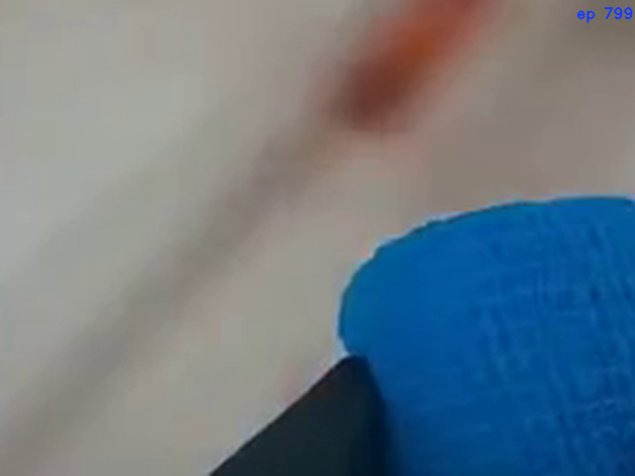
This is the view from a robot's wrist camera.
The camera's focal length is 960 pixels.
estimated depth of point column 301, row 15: 13.7 inches
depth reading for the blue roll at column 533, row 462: 3.4 inches
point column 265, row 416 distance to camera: 11.2 inches
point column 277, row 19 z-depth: 13.5 inches
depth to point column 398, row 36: 12.2 inches
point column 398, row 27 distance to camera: 12.1 inches
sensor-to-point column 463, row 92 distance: 14.1 inches
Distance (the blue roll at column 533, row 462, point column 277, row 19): 11.0 inches
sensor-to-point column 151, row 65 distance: 12.6 inches
